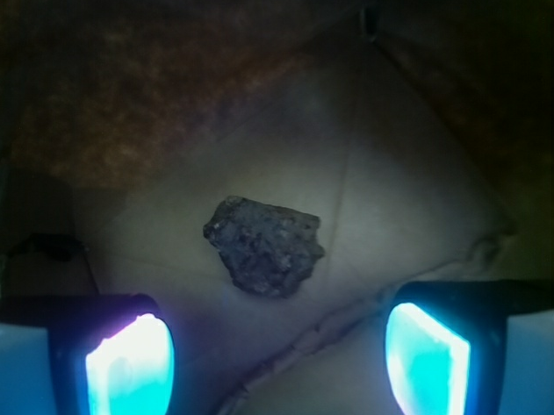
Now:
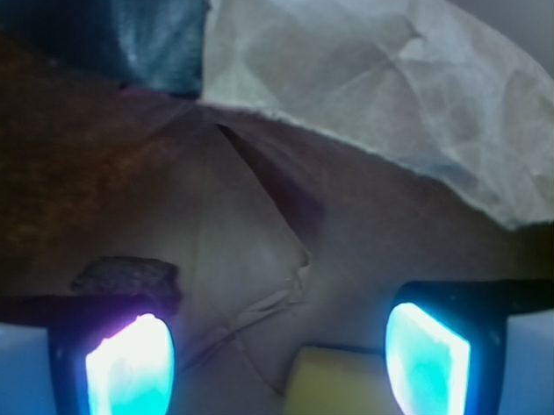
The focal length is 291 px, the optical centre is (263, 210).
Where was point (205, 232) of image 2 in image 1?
[351, 181]
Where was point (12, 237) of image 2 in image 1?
[110, 160]
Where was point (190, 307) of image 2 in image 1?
[327, 273]
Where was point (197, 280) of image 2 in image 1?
[338, 240]
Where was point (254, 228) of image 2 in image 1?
[418, 182]
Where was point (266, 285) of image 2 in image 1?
[429, 256]
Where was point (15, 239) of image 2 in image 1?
[112, 164]
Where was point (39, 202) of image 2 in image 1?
[151, 117]
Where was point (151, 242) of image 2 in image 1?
[281, 187]
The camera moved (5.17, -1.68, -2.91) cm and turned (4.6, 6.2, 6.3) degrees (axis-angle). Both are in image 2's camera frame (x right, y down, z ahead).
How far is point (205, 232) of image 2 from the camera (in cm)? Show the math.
In image 1: (351, 181)
Lens distortion: small
Without the rotation = (351, 181) rotated by (-4.6, -6.2, -6.3) degrees = (315, 197)
Shift in x = 315 - 205 = 110 px
Pixels from centre = 315 - 263 = 52 px
Depth = (focal length · move right - pixels from centre · move ahead) / shift = (291 · 5.17 - 52 · (-2.91)) / 110 = (1504.47 - (-151.32)) / 110 = 1655.79 / 110 = 15.1 cm
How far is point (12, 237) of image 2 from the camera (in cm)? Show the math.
In image 1: (110, 160)
Lens distortion: too large to triangulate
Estimated depth ≈ 13.3 cm
